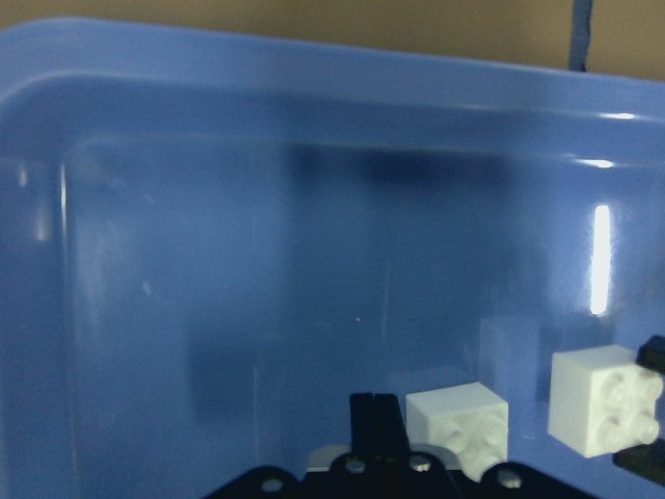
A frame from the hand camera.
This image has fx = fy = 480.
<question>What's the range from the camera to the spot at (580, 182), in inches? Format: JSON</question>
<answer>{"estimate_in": 7.7}</answer>
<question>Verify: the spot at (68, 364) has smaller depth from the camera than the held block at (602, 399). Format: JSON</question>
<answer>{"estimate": true}</answer>
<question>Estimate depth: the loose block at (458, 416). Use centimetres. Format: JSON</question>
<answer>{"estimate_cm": 16.8}</answer>
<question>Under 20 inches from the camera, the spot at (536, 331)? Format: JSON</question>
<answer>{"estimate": true}</answer>
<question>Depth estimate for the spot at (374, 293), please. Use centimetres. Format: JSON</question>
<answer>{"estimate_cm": 17.5}</answer>
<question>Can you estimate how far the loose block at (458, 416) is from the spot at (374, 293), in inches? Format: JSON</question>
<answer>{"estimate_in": 2.0}</answer>
